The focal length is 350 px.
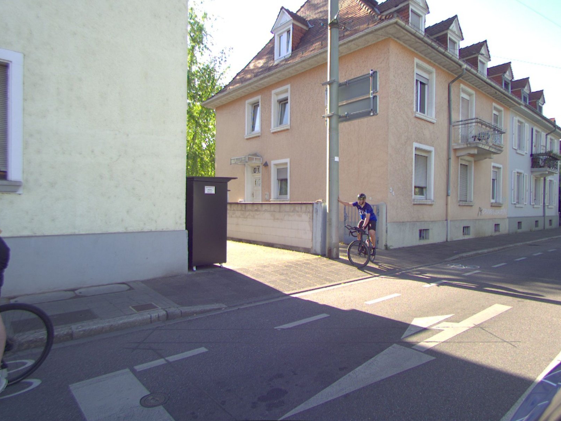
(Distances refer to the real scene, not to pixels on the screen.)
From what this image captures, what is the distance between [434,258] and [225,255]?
6216 millimetres

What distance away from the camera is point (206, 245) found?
748cm

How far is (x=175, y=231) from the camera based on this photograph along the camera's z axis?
6.98 meters

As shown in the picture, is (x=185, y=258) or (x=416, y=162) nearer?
(x=185, y=258)

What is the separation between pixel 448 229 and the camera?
15181mm

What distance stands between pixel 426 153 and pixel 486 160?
19.6 feet

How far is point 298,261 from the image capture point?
8779mm

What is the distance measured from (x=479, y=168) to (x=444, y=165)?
150 inches

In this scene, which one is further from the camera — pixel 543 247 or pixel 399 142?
pixel 543 247

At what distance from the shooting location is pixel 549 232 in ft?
68.7

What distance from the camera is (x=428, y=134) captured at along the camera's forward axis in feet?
45.9

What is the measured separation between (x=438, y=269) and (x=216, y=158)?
15057 millimetres

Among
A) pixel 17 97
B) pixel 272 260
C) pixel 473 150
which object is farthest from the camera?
pixel 473 150

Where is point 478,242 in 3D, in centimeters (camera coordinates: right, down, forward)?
(804, 126, 1437)

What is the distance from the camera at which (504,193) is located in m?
20.0

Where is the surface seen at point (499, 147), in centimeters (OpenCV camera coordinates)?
(1021, -281, 1643)

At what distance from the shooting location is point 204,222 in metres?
7.45

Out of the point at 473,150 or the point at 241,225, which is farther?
the point at 473,150

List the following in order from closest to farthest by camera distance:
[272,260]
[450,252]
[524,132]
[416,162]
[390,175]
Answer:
[272,260] → [450,252] → [390,175] → [416,162] → [524,132]

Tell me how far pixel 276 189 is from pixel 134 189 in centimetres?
1077

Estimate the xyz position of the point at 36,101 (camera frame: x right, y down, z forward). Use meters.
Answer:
(-3.90, -1.68, 5.45)

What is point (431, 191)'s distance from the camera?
47.3 feet

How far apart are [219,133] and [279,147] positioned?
18.7 ft
